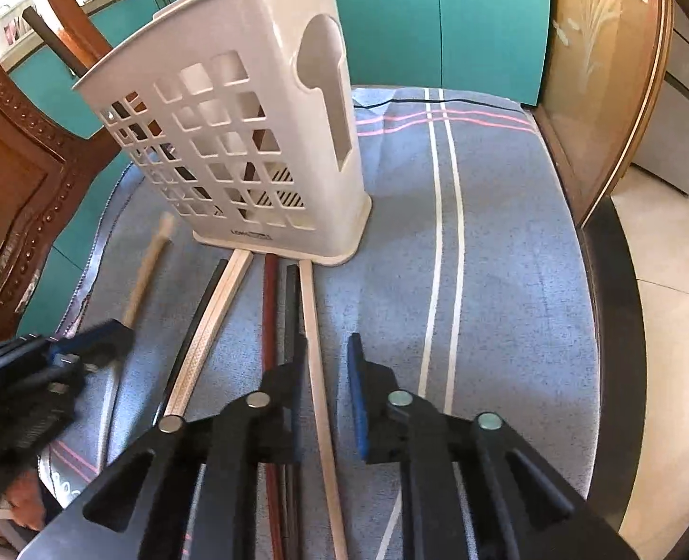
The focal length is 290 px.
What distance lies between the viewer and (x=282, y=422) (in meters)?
0.08

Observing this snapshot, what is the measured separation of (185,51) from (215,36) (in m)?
0.02

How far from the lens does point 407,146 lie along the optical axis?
21.4 centimetres

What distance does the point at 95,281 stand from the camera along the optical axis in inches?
7.98

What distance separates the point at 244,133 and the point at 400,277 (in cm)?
11.0

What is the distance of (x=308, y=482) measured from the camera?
11.8cm

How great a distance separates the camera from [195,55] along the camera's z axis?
7.4 cm

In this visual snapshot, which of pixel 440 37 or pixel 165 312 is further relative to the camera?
pixel 440 37

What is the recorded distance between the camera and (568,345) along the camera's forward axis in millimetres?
119

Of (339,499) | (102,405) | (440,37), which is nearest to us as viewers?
(339,499)

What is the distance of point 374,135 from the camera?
9.08 inches

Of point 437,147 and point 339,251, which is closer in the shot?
point 339,251

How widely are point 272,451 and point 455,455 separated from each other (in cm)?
5.3

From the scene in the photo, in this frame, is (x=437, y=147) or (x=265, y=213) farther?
(x=437, y=147)

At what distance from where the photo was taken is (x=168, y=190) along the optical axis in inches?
6.28

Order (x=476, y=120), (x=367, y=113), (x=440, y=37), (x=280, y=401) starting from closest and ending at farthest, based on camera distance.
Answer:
(x=280, y=401) → (x=476, y=120) → (x=367, y=113) → (x=440, y=37)

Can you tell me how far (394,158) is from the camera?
21.0 centimetres

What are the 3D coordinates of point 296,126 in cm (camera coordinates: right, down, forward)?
(-1.8, -6.0, 10.2)

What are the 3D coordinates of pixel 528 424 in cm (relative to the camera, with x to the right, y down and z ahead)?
(9.4, 7.4, 11.4)

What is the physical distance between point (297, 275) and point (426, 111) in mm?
196

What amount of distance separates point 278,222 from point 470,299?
0.11m

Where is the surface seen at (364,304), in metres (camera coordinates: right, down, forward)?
(0.011, 0.013, 0.161)

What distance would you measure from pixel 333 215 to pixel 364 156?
0.10 meters
